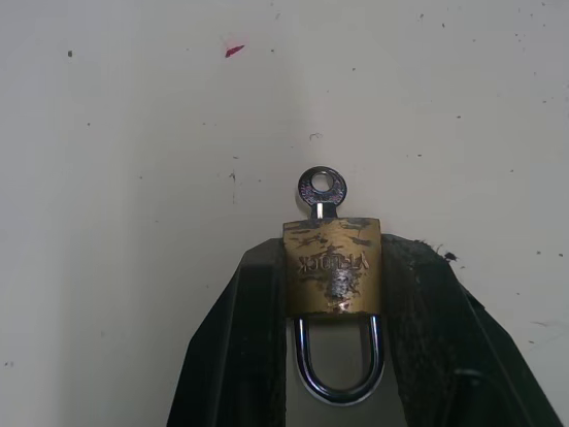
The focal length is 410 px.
Where in the image do you see the small silver key, and how far from the camera (in mm)? -> (322, 186), 108 mm
quick check: the spot at pixel (239, 301) or the spot at pixel (199, 90) closer to cam? -> spot at pixel (239, 301)
Find the brass padlock. Give the pixel, then the depth in mm. -> (332, 264), 89 mm
